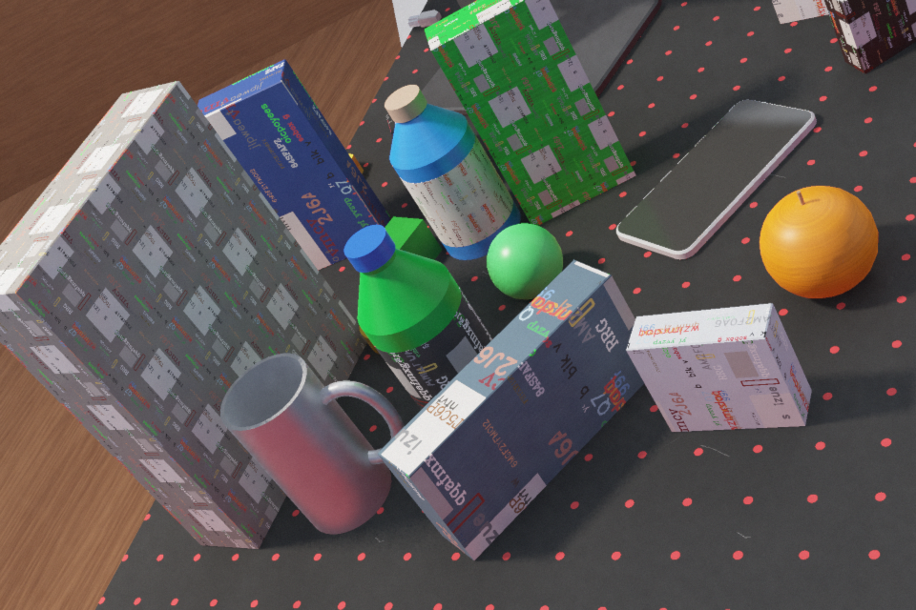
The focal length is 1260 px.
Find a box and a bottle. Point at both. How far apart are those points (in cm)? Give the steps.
Box: at (720, 369), depth ≈ 73.0 cm
Bottle: at (448, 174), depth ≈ 97.0 cm
Offset across the image ≈ 21.1 cm
Depth offset = 97.0 - 73.0 = 24.0 cm
Straight-line distance = √(offset across the image² + depth offset²) = √(21.1² + 24.0²) = 32.0 cm
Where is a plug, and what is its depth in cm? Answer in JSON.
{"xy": [425, 19], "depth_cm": 136.6}
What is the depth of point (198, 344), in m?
0.86
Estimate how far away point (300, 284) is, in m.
0.95
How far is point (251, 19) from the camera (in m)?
3.59
